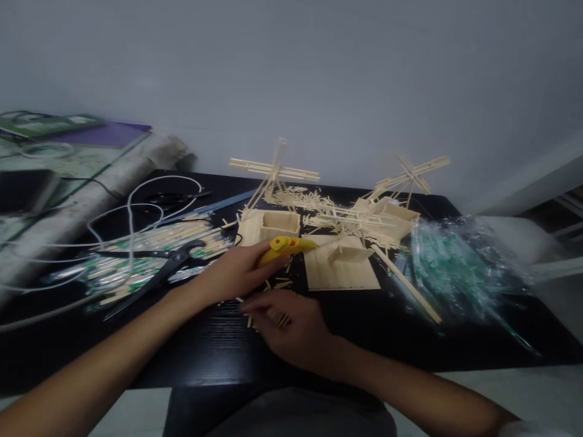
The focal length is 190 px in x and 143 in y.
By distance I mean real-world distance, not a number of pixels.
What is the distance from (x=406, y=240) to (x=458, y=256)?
0.375ft

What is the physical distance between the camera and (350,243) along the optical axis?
0.469 m

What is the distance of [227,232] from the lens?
455mm

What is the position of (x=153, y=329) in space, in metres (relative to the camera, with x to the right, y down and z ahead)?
(-0.151, 0.162, 0.226)

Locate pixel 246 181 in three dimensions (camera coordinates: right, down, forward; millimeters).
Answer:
(-148, -165, 663)

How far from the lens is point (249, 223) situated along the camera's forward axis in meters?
0.480

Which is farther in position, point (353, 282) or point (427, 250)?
point (427, 250)

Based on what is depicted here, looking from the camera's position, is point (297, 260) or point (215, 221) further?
point (215, 221)

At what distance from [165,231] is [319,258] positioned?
0.341 meters

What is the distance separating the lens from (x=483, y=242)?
50.0cm

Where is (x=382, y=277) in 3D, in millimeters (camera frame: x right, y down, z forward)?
(199, 172, 410)

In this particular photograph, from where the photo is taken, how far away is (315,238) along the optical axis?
1.487 ft

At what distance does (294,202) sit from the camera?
0.565 m

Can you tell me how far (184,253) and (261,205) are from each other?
0.793 ft

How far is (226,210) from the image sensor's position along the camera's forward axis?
51.4 centimetres

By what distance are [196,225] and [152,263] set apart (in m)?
0.125

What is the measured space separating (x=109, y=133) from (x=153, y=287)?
2.081 ft

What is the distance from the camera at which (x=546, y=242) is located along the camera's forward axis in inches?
37.48

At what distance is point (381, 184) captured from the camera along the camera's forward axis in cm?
50.1

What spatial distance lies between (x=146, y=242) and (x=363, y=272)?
460 mm
